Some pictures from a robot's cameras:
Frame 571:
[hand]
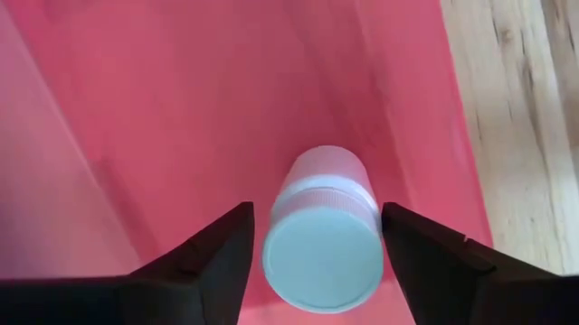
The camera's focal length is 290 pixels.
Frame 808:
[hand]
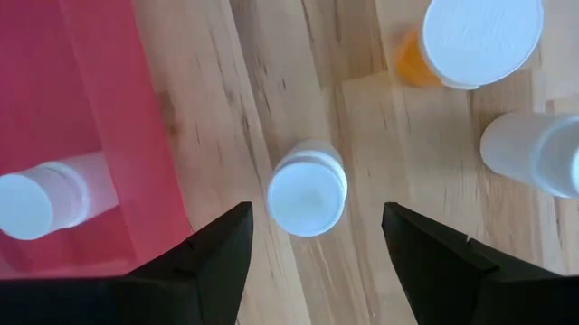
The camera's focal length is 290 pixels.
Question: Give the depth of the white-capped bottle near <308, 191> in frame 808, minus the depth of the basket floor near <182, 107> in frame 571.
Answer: -0.9 inches

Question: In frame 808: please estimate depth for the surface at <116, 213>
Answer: Around 8.8 inches

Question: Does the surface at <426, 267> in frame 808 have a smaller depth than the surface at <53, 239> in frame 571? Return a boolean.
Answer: True

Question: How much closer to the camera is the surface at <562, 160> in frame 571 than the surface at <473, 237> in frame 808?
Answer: 2.5 inches

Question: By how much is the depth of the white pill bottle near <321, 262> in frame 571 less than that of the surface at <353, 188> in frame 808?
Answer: 4.4 inches

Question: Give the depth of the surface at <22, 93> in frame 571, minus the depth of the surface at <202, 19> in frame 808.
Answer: -1.5 inches

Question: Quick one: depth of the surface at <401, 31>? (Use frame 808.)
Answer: Around 7.1 inches

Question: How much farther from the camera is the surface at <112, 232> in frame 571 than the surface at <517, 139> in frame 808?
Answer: 1.0 inches

